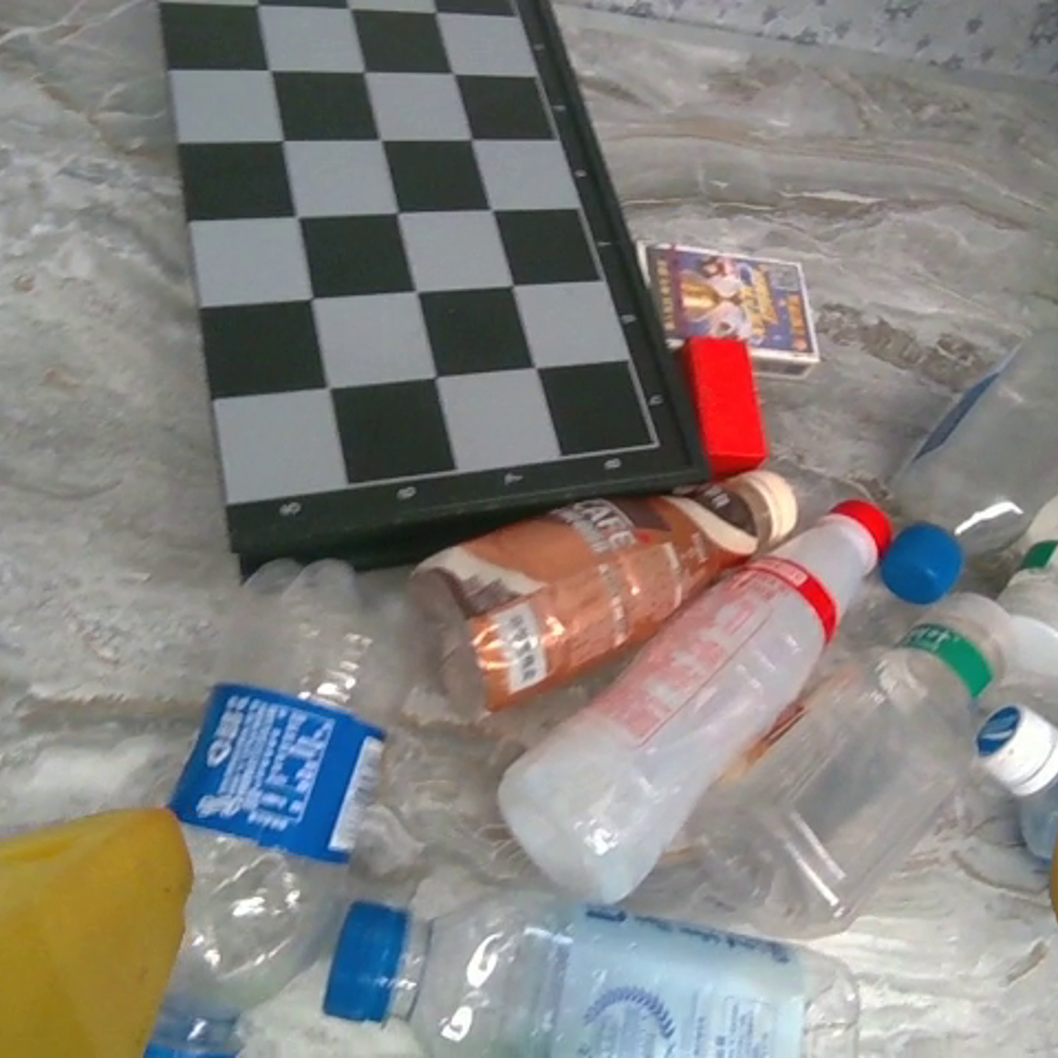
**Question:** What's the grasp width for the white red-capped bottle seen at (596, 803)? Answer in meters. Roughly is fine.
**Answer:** 0.05

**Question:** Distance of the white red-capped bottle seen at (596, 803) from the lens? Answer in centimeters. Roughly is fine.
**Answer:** 26

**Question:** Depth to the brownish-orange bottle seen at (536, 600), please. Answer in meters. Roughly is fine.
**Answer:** 0.28

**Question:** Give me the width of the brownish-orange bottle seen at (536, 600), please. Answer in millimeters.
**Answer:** 55

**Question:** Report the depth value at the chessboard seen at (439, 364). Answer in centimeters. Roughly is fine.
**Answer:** 33

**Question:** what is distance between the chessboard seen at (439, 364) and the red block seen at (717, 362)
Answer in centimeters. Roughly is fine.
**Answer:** 12

